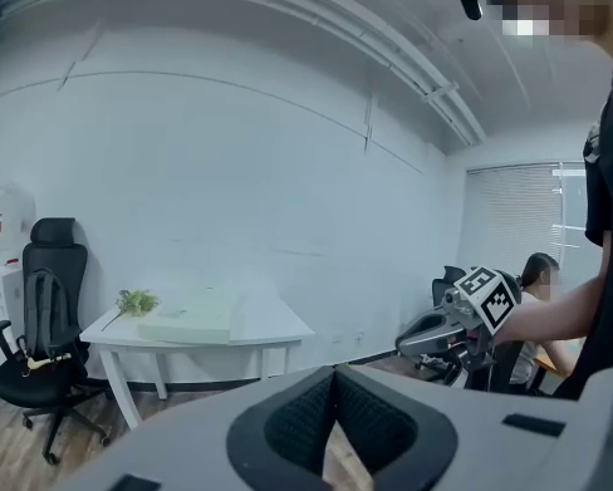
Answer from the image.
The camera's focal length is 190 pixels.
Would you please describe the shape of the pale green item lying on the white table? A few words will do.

Flat and rectangular, like a box

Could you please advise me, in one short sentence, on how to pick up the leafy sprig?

Grip it gently by the stem so the leaves aren't crushed.

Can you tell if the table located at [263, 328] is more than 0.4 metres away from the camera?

yes

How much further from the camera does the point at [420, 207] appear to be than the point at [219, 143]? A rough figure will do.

0.8 metres

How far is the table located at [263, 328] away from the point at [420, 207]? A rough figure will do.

2.0 metres

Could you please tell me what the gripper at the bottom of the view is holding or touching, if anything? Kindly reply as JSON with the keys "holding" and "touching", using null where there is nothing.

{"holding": null, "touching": null}

